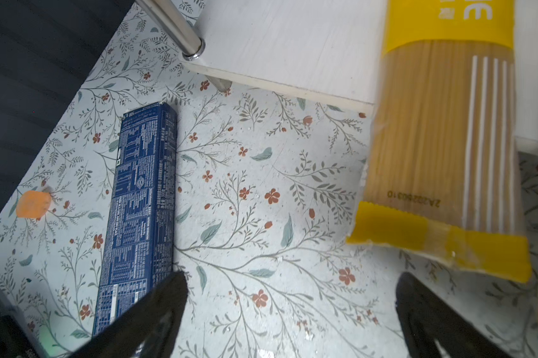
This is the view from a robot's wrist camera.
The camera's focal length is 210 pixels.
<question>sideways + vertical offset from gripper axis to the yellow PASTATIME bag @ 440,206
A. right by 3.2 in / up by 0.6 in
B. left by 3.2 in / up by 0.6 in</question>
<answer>A.</answer>
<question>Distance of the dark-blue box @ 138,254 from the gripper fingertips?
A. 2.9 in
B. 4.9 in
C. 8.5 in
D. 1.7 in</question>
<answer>C.</answer>
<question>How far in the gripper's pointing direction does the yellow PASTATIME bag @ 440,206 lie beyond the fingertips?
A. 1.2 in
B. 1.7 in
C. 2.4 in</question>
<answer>A.</answer>
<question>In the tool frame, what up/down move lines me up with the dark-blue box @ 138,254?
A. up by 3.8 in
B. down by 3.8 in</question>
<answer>B.</answer>
